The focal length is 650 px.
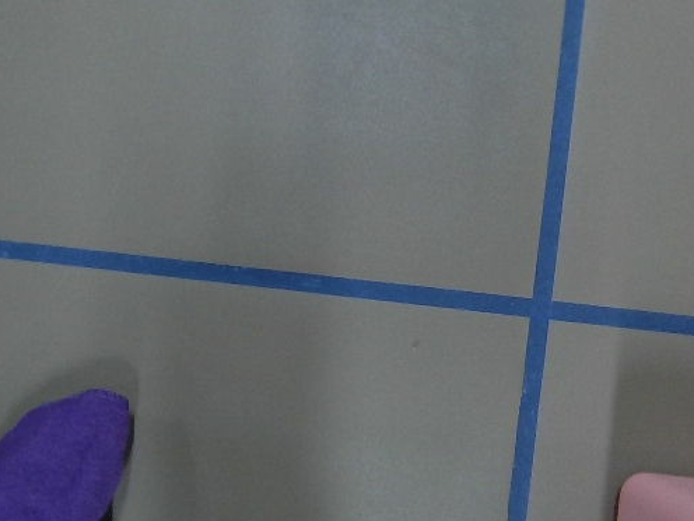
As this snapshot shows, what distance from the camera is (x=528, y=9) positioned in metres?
0.349

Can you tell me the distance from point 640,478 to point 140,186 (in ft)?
0.976

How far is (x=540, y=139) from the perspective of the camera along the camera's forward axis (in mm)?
345

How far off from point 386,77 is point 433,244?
0.300 feet

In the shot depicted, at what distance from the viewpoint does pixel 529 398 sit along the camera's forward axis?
1.105 ft

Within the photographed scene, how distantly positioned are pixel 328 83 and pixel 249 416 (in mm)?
182

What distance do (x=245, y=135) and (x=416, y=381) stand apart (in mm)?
159

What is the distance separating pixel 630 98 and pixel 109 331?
0.300 metres

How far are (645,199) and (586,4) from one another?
106 mm

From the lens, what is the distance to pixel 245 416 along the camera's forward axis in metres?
0.338

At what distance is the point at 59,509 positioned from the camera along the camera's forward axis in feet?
0.950

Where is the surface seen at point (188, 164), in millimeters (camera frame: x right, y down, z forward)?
(-85, -51, 347)

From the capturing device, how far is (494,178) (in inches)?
13.53

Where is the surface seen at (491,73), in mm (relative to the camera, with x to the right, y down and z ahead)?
(76, -98, 347)

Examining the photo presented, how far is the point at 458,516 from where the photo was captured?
0.334 metres

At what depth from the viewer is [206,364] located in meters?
0.340

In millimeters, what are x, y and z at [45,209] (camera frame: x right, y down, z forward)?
(-164, -28, 347)

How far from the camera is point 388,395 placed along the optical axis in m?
0.338
